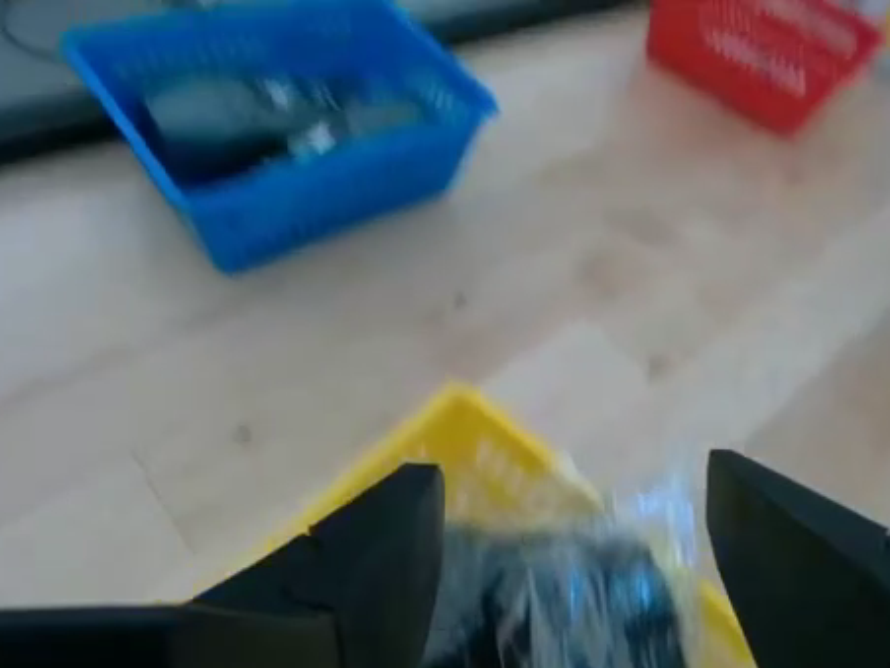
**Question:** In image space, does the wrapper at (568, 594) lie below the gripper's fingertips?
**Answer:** Yes.

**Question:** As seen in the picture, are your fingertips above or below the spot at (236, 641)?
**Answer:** Above.

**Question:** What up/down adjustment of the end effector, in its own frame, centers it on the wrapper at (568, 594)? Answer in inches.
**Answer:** Down 2.6 inches.

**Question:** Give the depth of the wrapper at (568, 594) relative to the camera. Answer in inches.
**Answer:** 7.0 inches.

